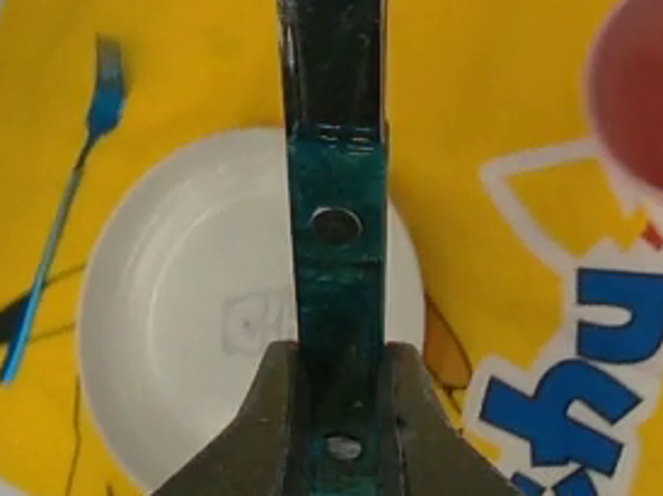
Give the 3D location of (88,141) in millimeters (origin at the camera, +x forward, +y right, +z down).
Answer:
(567, -143, -63)

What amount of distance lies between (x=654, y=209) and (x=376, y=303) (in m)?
0.33

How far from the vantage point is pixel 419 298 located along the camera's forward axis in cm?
43.8

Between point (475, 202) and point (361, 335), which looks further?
point (475, 202)

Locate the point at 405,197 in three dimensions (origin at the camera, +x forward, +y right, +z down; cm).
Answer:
(47.6, 3.7, -2.6)

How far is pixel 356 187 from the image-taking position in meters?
0.12

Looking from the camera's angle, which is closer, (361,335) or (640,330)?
(361,335)

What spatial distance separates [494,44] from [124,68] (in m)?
0.22

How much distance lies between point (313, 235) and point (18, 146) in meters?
0.51

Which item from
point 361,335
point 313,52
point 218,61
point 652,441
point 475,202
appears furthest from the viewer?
point 218,61

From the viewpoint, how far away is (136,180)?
54.8 cm

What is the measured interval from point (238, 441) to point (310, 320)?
2.9 centimetres

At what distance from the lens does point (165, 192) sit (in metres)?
0.52

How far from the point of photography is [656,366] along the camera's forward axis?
16.26 inches

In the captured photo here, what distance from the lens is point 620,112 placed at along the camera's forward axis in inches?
13.61

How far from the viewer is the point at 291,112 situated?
110 mm

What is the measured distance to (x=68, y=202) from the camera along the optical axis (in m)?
0.57

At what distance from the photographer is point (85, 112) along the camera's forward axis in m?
0.57

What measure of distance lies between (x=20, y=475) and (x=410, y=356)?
0.47 meters

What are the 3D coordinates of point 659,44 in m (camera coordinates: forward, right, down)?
(0.347, 0.122, -0.076)

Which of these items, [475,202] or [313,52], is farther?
[475,202]

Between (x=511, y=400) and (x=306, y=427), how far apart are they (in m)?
0.35

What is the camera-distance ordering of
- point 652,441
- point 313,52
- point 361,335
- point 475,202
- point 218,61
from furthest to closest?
point 218,61, point 475,202, point 652,441, point 361,335, point 313,52
